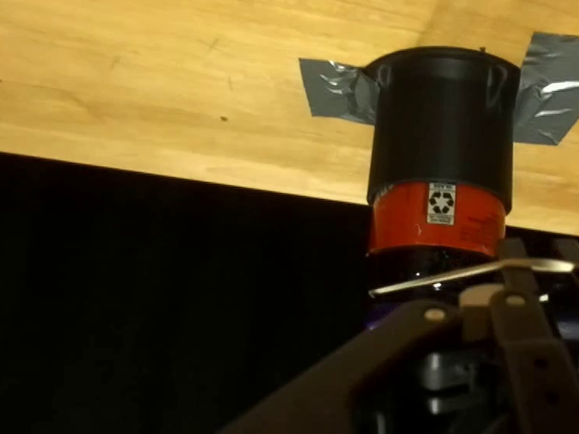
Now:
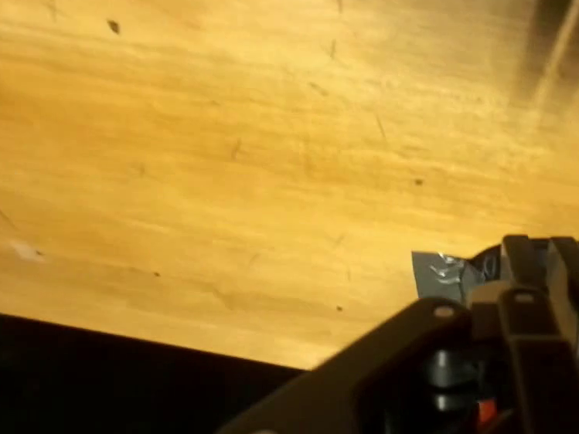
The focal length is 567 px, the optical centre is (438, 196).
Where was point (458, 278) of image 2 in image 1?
[351, 88]
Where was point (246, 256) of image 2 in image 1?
[105, 61]
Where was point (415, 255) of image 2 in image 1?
[303, 62]
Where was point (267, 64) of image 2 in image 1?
out of view
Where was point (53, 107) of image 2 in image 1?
out of view
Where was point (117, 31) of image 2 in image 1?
out of view
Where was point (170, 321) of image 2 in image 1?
[28, 132]
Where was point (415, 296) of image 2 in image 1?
[306, 107]
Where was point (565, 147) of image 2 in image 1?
out of view
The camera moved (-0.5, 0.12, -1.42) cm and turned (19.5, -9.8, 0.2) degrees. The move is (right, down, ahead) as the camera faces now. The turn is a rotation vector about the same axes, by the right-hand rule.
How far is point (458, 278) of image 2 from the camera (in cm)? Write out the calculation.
Same point in image 1: (351, 88)
Lens distortion: small
Corrected for the turn = (351, 88) rotated by (-19.5, 9.8, -0.2) degrees = (450, 284)
Shift in x = 450 − 458 = -8 px, too small to triangulate
Depth ≈ 34.8 cm
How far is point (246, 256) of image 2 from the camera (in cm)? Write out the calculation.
Same point in image 1: (105, 61)
Lens distortion: small
Corrected for the turn = (105, 61) rotated by (-19.5, 9.8, -0.2) degrees = (230, 261)
Shift in x = 230 − 246 = -16 px
Pixels from centre = 230 − 438 = -208 px
Depth = (focal length × move right − pixels from centre × move ahead) ÷ shift = (567 × (-0.5) − (-208) × (-1.42)) ÷ (-16) = (-283.5 − 295.36) ÷ (-16) = -578.86 ÷ (-16) = 36.2 cm
